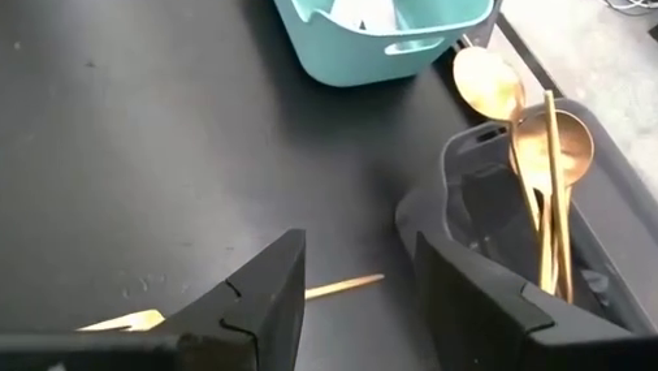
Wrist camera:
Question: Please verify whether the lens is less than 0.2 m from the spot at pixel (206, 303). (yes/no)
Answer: yes

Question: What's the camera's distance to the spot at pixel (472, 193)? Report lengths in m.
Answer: 0.33

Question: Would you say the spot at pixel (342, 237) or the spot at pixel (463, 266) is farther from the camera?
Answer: spot at pixel (342, 237)

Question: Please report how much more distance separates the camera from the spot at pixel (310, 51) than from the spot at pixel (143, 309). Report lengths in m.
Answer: 0.06

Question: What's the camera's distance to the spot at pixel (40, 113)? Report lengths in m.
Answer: 0.26

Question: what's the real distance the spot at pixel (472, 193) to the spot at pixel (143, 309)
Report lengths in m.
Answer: 0.24

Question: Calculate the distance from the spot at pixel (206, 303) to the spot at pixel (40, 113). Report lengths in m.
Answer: 0.26

